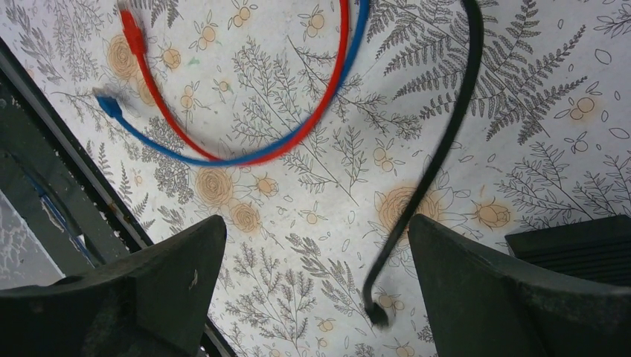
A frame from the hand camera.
**Question:** Measure how far the black ribbed rectangular block is from the gripper's fingertips. I need it in inches. A rough figure will do.
**Answer:** 6 in

